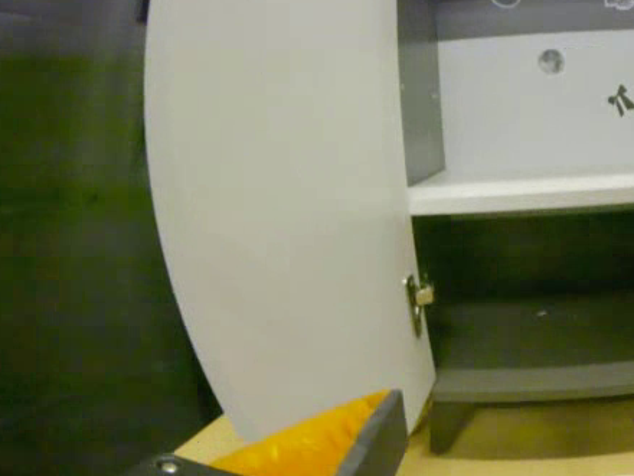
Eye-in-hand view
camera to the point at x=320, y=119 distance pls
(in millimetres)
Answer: 278mm
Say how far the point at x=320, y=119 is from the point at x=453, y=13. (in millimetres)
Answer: 405mm
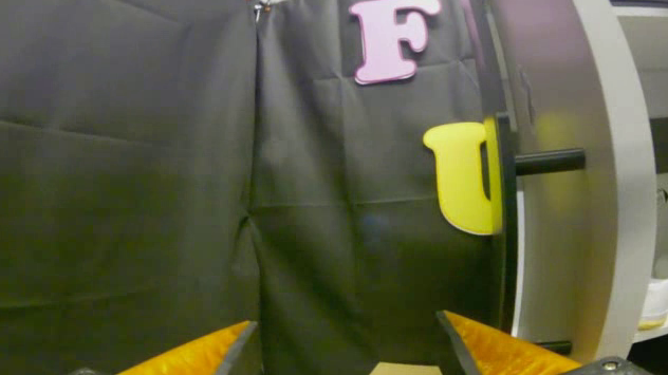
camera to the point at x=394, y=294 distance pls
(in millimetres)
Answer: 950mm
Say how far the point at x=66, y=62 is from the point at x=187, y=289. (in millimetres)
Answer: 694mm
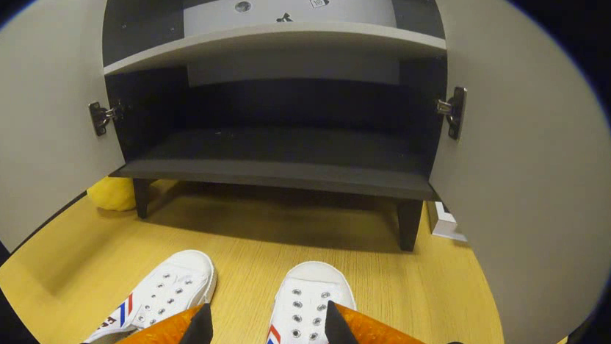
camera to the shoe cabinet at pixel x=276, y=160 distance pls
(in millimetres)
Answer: 307mm
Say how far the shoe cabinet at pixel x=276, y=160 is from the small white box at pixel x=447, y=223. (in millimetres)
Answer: 303mm
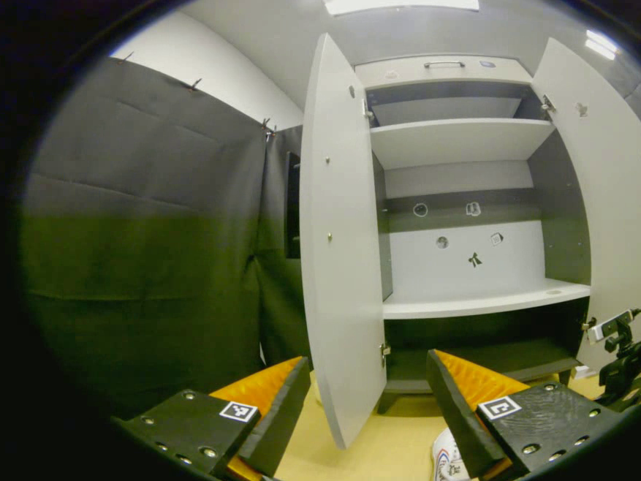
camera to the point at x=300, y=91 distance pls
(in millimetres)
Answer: 2324mm
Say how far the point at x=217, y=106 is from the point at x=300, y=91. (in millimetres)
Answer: 1733mm
